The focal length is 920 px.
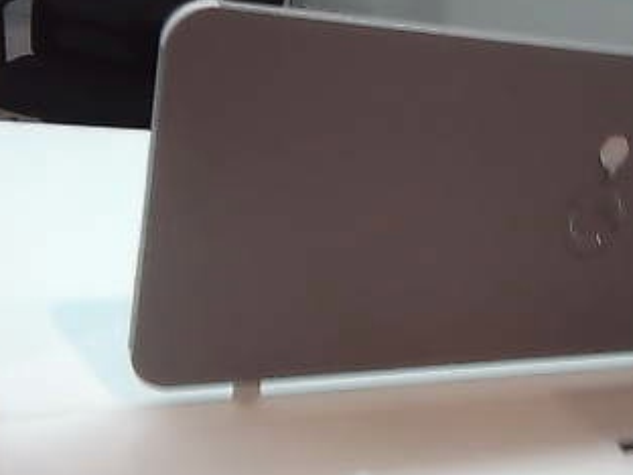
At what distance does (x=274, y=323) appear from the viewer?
77.5 cm

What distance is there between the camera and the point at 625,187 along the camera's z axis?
2.729 feet

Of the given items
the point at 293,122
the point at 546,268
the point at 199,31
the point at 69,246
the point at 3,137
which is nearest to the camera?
the point at 199,31

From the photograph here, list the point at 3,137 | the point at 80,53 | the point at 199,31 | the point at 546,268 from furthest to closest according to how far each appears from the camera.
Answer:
the point at 80,53 > the point at 3,137 > the point at 546,268 > the point at 199,31

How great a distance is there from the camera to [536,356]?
35.19 inches

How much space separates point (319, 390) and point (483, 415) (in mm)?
153

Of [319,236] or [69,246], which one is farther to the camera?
[69,246]

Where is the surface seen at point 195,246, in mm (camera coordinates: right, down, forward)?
(-91, 7, 718)

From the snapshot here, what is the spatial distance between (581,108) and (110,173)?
670 millimetres

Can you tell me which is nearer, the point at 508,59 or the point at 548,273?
the point at 508,59

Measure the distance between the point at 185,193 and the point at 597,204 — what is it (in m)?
0.380

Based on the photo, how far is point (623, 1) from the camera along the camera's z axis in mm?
2136

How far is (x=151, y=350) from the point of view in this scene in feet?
2.458

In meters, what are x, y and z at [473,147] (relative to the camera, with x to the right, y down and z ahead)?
(0.131, -0.075, 0.757)

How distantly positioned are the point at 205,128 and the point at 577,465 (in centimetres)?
43.0

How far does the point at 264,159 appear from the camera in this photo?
0.701 metres

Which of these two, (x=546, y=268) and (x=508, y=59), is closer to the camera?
(x=508, y=59)

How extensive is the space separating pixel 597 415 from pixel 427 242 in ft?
0.839

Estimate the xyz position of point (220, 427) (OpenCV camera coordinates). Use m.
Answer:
(-0.078, 0.155, 0.773)

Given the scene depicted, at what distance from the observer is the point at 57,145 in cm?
129.0

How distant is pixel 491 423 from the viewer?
2.733ft

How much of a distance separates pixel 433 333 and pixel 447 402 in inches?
2.72

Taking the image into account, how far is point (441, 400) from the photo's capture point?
854mm
